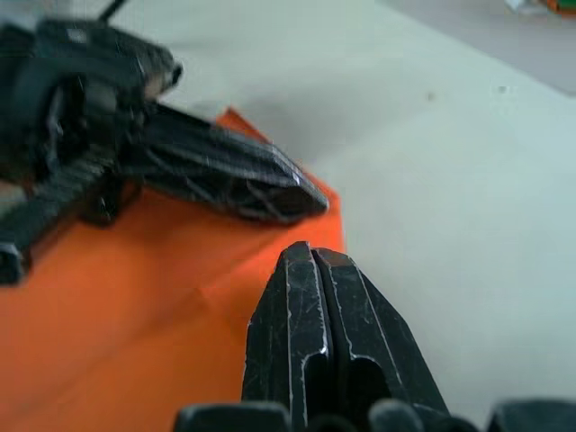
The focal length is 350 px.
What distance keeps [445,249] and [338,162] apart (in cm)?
5.5

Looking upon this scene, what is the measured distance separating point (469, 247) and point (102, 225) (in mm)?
130

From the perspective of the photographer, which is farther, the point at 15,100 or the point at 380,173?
the point at 380,173

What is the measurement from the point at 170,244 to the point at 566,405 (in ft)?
0.357

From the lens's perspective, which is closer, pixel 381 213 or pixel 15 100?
pixel 15 100

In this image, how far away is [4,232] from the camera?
0.264 feet

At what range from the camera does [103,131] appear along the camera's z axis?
106mm

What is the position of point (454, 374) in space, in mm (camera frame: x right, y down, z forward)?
(48, 46, 99)

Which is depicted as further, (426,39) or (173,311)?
(426,39)

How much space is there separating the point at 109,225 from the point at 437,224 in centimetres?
11.9

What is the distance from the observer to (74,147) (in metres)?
0.106

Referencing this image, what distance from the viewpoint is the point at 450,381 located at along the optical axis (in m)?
0.098

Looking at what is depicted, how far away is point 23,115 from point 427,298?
13.1 cm

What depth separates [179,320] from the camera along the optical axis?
105 mm

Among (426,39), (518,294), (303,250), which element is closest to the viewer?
(303,250)

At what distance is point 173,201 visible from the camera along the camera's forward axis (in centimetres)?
13.1

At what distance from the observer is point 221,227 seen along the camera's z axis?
0.124 meters

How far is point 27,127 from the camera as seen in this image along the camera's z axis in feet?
0.313

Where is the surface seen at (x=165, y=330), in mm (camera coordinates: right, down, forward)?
(-36, 34, 104)

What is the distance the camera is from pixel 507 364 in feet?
0.331

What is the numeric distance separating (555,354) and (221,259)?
0.105 meters

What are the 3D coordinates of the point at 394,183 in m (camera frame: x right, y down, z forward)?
(0.043, -0.013, 0.141)

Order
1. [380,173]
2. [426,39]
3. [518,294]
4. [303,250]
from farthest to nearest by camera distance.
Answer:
[426,39] → [380,173] → [518,294] → [303,250]
